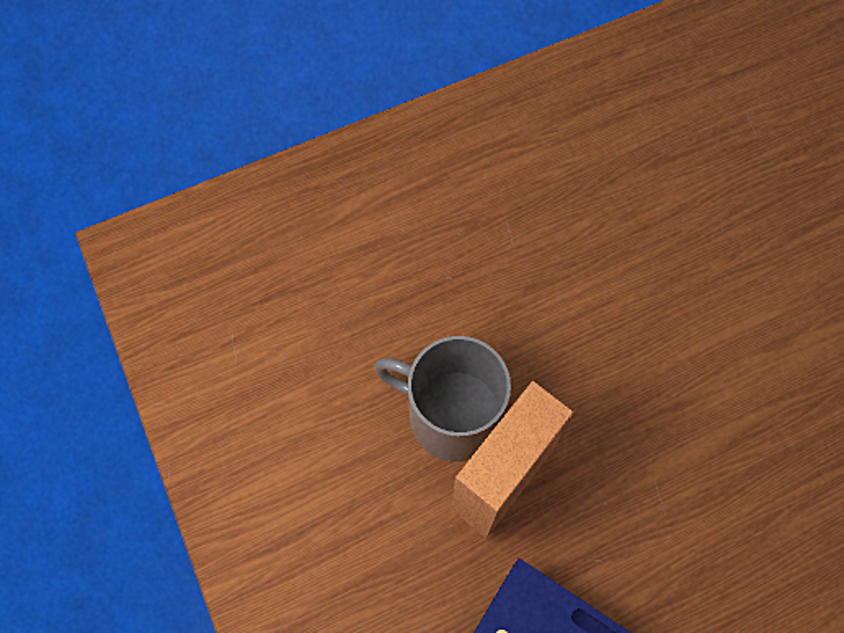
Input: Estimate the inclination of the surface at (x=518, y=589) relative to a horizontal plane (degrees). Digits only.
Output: 0
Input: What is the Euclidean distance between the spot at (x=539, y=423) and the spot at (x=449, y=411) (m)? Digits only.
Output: 0.17
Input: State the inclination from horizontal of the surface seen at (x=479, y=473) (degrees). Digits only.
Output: 0
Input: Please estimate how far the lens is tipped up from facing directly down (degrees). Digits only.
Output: 20
